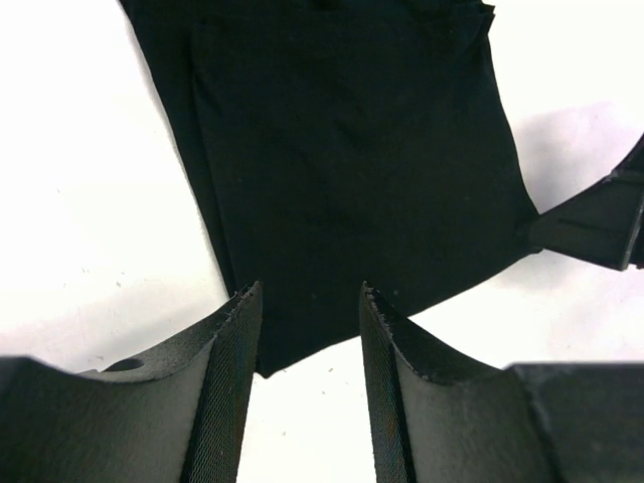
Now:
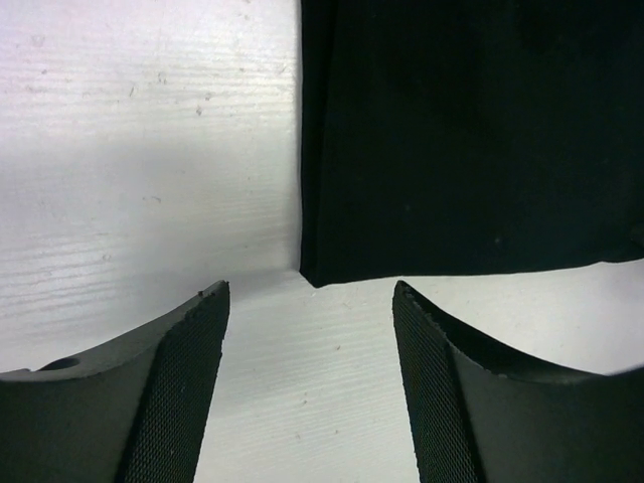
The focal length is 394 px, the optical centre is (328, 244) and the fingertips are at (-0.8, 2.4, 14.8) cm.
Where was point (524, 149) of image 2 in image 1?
[388, 220]
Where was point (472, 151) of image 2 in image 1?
[346, 237]
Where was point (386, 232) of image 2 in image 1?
[303, 319]
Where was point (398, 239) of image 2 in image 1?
[315, 321]
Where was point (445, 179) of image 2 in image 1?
[333, 264]
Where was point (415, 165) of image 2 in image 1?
[305, 263]
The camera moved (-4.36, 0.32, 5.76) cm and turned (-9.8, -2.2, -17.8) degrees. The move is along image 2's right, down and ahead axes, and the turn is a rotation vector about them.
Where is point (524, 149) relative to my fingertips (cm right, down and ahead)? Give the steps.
In image 1: (388, 220)
Lens distortion: small
Corrected for the turn = (388, 220) rotated by (9.8, 2.2, 17.8) degrees = (420, 174)
Shift in x = 420 - 524 = -104 px
Pixels from centre = 420 - 328 = 92 px
Depth = (focal length × move right - pixels from centre × move ahead) / shift = (394 × (-4.36) - 92 × 5.76) / (-104) = (-1717.84 - 529.92) / (-104) = -2247.76 / (-104) = 21.6 cm
Right of the camera ≈ 10.9 cm
Down from the camera ≈ -5.3 cm
From the fingertips = (right, down, depth) - fingertips = (10.9, -5.3, 21.6) - (-0.8, 2.4, 14.8) = (11.7, -7.7, 6.8) cm
Between the fingers? no
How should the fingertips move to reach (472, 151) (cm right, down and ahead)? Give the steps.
In image 1: (346, 237)
Lens distortion: small
Corrected for the turn = (346, 237) rotated by (9.8, 2.2, 17.8) degrees = (373, 178)
Shift in x = 373 - 472 = -99 px
Pixels from centre = 373 - 328 = 45 px
Depth = (focal length × move right - pixels from centre × move ahead) / shift = (394 × (-4.36) - 45 × 5.76) / (-99) = (-1717.84 - 259.2) / (-99) = -1977.04 / (-99) = 20.0 cm
Right of the camera = (x - centre x) × depth / focal length = (472 - 328) × 20.0 / 394 = 7.3 cm
Down from the camera = (y - centre y) × depth / focal length = (151 - 244) × 20.0 / 394 = -4.7 cm
From the fingertips = (right, down, depth) - fingertips = (7.3, -4.7, 20.0) - (-0.8, 2.4, 14.8) = (8.1, -7.1, 5.2) cm
Between the fingers? no
